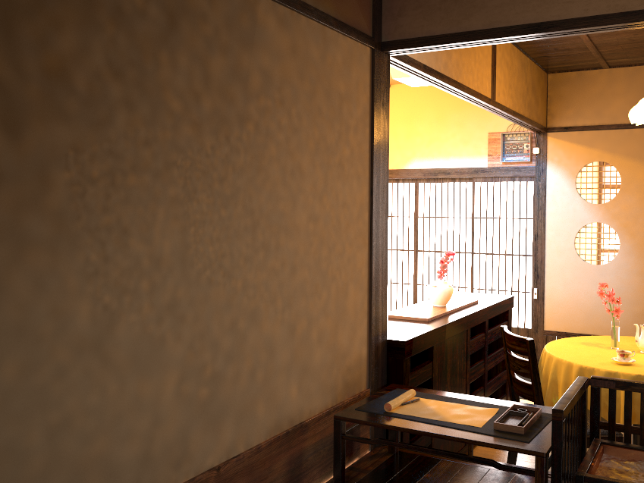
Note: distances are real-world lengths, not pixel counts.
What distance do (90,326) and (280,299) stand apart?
0.93 meters

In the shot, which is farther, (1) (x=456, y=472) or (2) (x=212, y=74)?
(1) (x=456, y=472)

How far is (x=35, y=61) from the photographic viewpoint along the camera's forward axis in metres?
1.69

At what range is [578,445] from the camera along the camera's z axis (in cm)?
275

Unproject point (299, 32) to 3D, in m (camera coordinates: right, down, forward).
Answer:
(-0.09, -0.85, 2.72)

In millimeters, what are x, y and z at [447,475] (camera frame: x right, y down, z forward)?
(571, 1064, 3076)

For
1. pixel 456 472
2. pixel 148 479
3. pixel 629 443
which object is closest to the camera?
pixel 148 479

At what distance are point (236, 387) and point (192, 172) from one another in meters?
0.80

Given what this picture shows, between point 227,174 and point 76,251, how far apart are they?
0.68 metres

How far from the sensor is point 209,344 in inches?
90.7

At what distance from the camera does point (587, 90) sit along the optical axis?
6.49 meters

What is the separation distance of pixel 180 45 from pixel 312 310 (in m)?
1.25

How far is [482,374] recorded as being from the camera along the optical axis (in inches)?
185

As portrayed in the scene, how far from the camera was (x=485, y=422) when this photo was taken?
2.75 metres

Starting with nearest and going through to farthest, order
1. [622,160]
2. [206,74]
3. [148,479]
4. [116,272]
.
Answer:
1. [116,272]
2. [148,479]
3. [206,74]
4. [622,160]

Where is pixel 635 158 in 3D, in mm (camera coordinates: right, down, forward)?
(2979, -786, 6299)

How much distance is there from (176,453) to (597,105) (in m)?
5.67

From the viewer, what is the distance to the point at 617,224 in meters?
6.40

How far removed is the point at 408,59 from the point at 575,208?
3646 mm

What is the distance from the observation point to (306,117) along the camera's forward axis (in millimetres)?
2792

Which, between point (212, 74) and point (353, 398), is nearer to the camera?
point (212, 74)

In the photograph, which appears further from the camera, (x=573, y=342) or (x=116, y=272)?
(x=573, y=342)

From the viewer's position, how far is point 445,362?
4052mm
